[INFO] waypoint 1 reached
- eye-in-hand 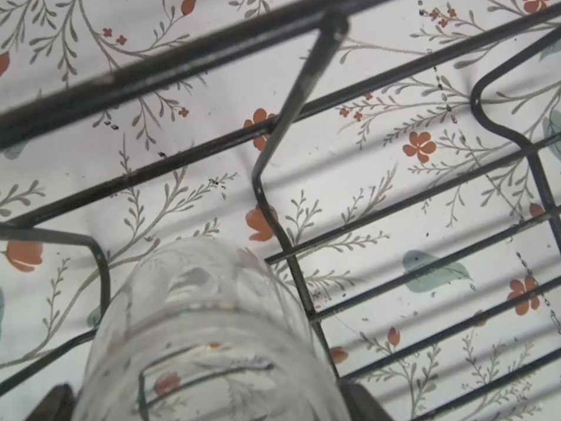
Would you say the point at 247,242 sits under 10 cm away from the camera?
Nope
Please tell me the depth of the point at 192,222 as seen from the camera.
17 cm.
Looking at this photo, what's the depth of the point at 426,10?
Maybe 20 cm.
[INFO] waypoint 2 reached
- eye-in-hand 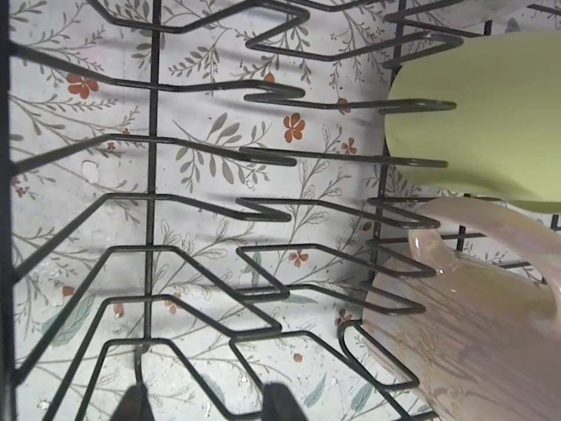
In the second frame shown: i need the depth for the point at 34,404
Around 20 cm.
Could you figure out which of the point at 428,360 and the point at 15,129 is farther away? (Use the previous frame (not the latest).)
The point at 428,360 is more distant.
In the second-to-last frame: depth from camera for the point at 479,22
I'd say 20 cm.
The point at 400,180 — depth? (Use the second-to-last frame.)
That's 20 cm.
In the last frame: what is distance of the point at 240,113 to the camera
Estimated at 23 cm.
